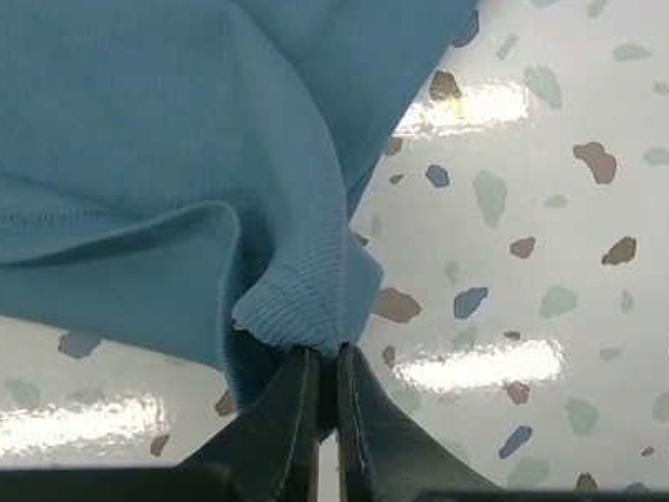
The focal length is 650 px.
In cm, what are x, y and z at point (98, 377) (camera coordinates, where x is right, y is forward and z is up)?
(-9.0, 24.6, -4.8)

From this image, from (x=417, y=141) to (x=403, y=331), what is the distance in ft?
0.24

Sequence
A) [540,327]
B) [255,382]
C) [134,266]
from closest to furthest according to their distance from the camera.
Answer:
1. [255,382]
2. [134,266]
3. [540,327]

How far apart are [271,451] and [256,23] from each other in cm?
18.9

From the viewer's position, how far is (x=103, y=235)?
221 mm

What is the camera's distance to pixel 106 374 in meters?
0.25

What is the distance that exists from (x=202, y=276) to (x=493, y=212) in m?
0.11

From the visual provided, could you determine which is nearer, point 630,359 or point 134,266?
point 134,266

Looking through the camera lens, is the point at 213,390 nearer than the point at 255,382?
No

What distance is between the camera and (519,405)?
250 millimetres

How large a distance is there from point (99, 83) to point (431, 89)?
0.12 m

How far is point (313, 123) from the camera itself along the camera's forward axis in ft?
0.72

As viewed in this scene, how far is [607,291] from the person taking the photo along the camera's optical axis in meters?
0.25

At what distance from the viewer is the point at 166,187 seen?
23.5 cm

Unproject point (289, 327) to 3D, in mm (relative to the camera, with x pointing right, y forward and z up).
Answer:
(-10, 147, -17)

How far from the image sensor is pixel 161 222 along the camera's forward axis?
22.0 centimetres

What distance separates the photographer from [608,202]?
0.25 m

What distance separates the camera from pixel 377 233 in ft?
0.81

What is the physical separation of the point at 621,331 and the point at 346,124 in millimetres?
133

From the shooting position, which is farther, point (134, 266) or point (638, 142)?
point (638, 142)

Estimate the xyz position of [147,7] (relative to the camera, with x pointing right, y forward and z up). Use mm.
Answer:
(-66, 233, 86)

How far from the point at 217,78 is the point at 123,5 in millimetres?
44

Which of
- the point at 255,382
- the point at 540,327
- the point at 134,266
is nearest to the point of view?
the point at 255,382
